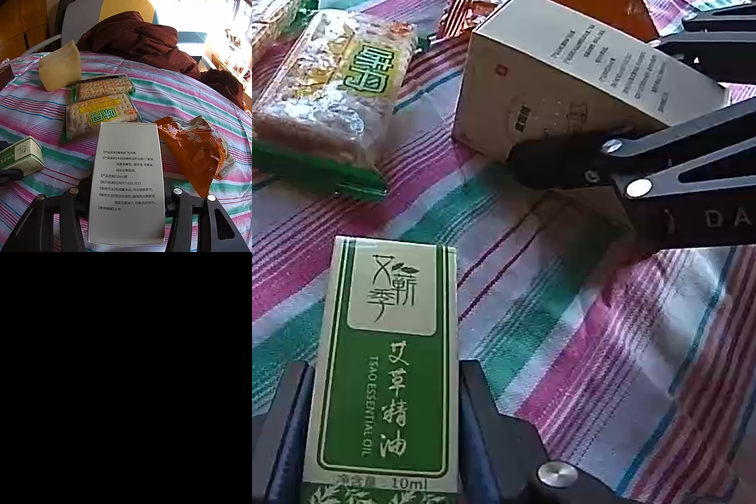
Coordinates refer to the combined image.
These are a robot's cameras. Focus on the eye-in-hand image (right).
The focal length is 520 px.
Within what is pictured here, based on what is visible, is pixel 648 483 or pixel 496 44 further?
pixel 496 44

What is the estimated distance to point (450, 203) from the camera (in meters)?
0.18

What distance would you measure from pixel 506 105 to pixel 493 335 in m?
0.08

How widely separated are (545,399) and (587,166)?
0.07 m

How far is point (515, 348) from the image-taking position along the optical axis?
15.4cm

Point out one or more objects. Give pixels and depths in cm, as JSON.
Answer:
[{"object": "small green box", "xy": [385, 391], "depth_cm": 10.2}]

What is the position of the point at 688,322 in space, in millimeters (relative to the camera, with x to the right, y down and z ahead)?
(68, 25, 181)

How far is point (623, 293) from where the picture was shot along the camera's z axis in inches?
7.10

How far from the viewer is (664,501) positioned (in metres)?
0.14

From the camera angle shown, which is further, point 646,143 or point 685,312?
point 685,312

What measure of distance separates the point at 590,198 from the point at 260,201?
0.12 m

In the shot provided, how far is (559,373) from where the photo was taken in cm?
15.3

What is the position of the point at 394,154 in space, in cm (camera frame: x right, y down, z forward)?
(-4.1, -3.7, 19.2)

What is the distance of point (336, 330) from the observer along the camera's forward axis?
0.352 feet

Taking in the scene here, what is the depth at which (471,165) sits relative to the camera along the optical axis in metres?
0.20

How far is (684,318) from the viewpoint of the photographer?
182mm

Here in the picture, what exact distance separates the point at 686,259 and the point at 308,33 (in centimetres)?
18.2

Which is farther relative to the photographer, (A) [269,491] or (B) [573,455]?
(B) [573,455]
